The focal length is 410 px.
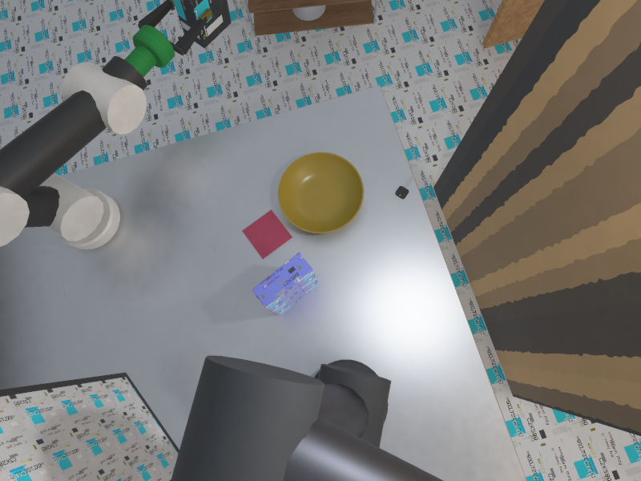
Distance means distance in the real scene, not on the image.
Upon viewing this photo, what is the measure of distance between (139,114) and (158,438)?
57.1 centimetres

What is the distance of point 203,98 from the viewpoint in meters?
1.942

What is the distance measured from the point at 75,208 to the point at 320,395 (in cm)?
60.3

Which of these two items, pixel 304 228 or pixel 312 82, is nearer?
pixel 304 228

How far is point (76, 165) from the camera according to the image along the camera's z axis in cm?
188.9

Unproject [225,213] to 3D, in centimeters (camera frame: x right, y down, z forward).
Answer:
(-19.6, -5.5, 84.8)

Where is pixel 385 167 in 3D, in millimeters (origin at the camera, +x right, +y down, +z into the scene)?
(134, -151, 855)

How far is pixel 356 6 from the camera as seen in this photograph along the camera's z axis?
79.41 inches

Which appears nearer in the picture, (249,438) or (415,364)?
(249,438)

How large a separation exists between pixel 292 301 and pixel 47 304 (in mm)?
498

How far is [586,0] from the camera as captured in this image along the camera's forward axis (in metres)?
0.708

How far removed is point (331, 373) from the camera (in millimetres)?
592

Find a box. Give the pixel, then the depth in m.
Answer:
(287, 284), 0.632 m

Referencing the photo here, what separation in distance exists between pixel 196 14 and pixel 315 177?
1.294ft

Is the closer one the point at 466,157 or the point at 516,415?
the point at 466,157

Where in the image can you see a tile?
(267, 234)

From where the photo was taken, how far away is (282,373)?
372 millimetres

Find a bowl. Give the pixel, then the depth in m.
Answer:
(320, 192), 0.844 m

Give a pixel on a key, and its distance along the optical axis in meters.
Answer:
(403,189), 0.838 meters

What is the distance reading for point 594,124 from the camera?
2.524 ft

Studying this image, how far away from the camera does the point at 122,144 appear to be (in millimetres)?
1903
